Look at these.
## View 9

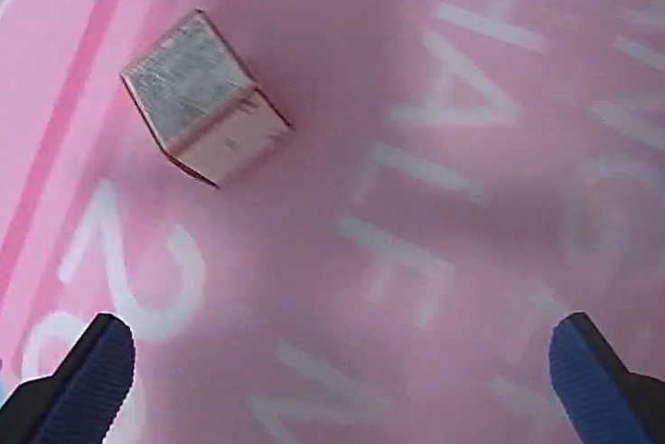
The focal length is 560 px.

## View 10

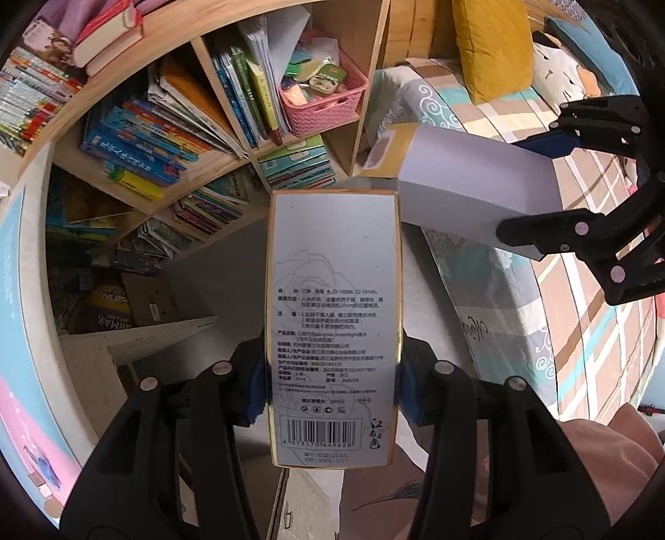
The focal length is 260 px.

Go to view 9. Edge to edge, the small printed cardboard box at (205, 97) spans thirty-nine millimetres.
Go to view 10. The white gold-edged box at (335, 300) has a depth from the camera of eighty-five millimetres.
